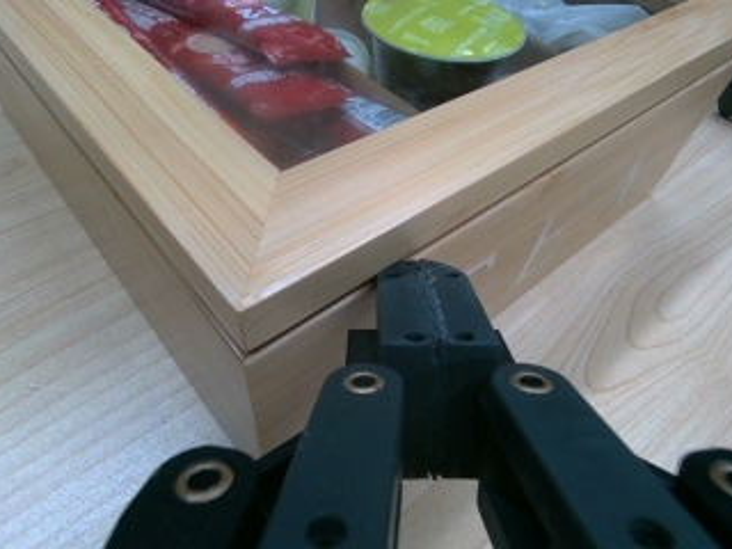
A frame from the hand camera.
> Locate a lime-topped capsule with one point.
<444, 28>
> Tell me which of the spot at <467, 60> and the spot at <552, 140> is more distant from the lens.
The more distant is the spot at <467, 60>.
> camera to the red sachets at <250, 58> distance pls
About 6 inches.
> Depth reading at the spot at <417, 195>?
That's 4 inches.
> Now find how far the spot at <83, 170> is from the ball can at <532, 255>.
I can't find the ball can in this picture.
